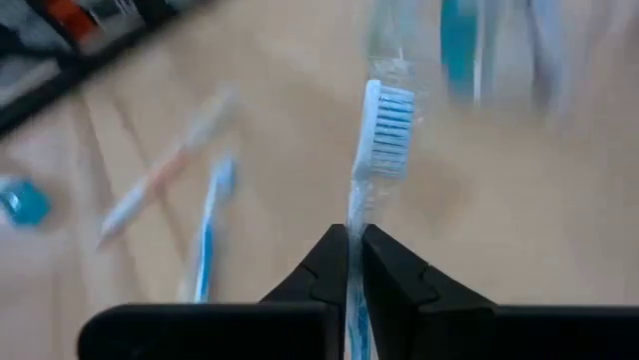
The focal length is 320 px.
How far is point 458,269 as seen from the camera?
0.19m

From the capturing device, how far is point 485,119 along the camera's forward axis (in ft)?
0.81

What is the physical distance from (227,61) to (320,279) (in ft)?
1.34

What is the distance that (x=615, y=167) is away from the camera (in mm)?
196

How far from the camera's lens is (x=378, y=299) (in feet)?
0.26

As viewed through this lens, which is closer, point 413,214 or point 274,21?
point 413,214

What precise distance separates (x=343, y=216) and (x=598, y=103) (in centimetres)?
19.6

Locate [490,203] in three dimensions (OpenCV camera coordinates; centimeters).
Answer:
(10.9, 1.4, 20.6)

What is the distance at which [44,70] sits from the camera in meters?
0.53

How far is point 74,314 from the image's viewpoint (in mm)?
254

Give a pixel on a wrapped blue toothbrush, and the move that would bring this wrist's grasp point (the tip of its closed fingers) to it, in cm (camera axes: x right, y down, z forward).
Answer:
(384, 124), offset (0.9, -3.6, -1.0)

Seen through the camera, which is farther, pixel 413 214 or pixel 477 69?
pixel 477 69

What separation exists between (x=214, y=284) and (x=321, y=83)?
21.6 cm

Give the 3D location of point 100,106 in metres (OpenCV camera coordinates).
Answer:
(-0.312, -0.105, 0.450)

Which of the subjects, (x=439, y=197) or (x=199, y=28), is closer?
(x=439, y=197)

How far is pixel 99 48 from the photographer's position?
512 millimetres

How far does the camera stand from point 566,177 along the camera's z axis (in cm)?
20.1

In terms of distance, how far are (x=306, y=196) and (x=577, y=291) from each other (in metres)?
0.18
